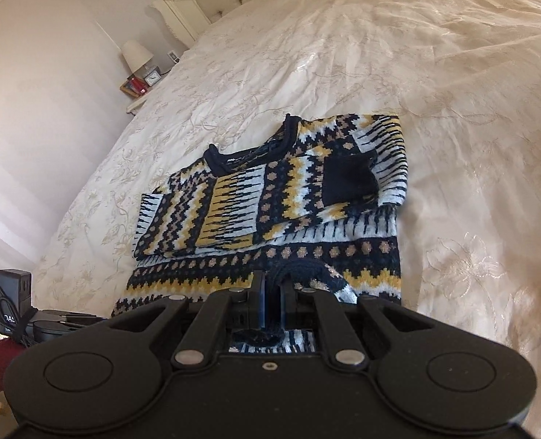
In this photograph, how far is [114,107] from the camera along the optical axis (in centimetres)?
162.0

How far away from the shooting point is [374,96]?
352 mm

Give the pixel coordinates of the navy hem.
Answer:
(297, 268)

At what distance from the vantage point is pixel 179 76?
101.3 centimetres

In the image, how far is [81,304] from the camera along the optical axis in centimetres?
42.8

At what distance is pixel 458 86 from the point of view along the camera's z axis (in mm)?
253

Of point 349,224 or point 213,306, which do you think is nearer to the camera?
point 213,306

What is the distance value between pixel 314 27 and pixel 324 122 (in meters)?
0.56

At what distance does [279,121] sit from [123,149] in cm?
61.4

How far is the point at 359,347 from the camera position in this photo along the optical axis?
60 mm

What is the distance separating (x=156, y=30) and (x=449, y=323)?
2160 millimetres

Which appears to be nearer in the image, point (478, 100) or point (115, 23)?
point (478, 100)

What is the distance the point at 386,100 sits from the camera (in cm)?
33.5

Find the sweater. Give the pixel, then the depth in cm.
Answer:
(286, 202), 31.4 cm

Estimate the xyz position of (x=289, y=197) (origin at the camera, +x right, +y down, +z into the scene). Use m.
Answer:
(0.022, -0.025, 0.316)

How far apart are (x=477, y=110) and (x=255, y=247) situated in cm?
30.9

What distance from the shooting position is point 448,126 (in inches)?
9.93

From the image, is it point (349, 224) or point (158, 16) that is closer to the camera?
point (349, 224)

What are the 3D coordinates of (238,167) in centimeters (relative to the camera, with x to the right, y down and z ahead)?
(-5.1, -8.2, 42.4)
